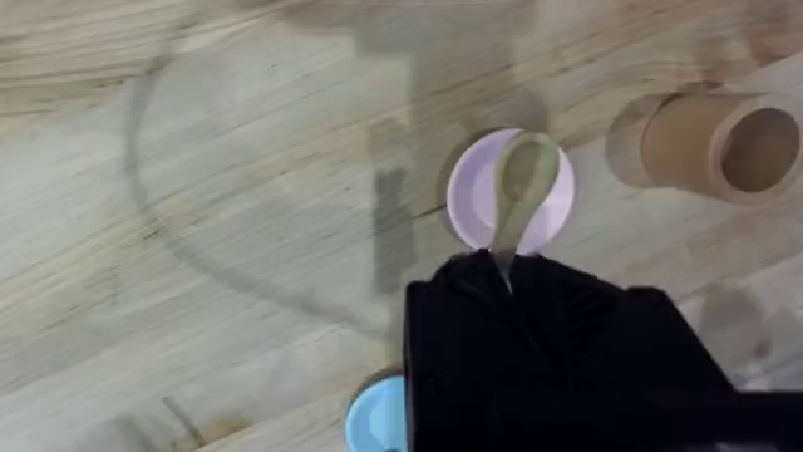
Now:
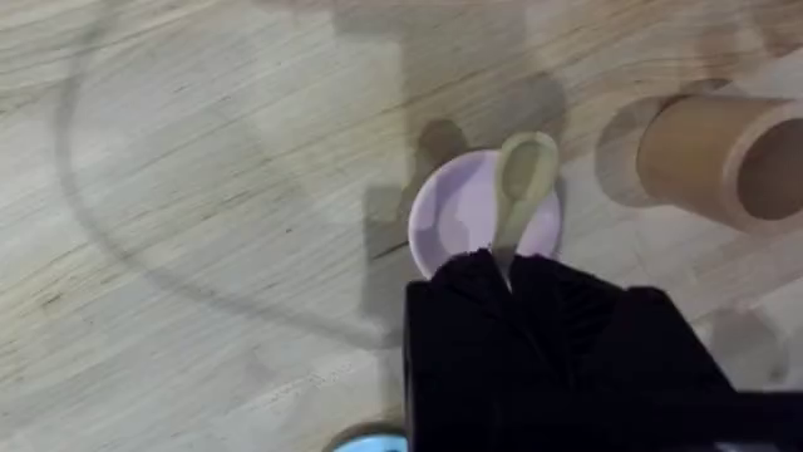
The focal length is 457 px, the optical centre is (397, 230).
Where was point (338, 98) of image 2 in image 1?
[396, 80]
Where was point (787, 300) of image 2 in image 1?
[771, 281]
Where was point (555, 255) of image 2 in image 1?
[568, 226]
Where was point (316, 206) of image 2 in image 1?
[371, 170]
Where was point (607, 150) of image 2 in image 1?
[616, 136]
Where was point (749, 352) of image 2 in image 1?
[737, 327]
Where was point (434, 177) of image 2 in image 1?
[471, 149]
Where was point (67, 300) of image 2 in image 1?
[161, 237]
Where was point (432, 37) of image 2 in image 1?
[475, 34]
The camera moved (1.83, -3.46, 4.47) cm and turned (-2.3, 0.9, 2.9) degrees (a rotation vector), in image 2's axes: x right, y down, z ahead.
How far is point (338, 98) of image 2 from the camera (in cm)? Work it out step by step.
Match in image 1: (396, 80)
Lens distortion: small
With the camera's turn undone = (396, 80) rotated by (2.3, -0.9, -2.9) degrees = (381, 60)
Disparity in x = 381 - 338 = 43 px
Pixels from centre = 381 - 397 = -16 px
Depth = (focal length × move right - pixels from centre × move ahead) / disparity = (457 × 1.83 - (-16) × 4.47) / 43 = (836.31 - (-71.52)) / 43 = 907.83 / 43 = 21.1 cm
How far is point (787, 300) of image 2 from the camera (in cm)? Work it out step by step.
Match in image 1: (771, 281)
Lens distortion: small
With the camera's turn undone = (771, 281) rotated by (2.3, -0.9, -2.9) degrees = (760, 243)
Disparity in y = 243 - 300 = -57 px
Pixels from centre = 243 - 230 = 13 px
Depth = (focal length × move down - pixels from centre × move ahead) / disparity = (457 × (-3.46) - 13 × 4.47) / (-57) = (-1581.22 - 58.11) / (-57) = -1639.33 / (-57) = 28.8 cm
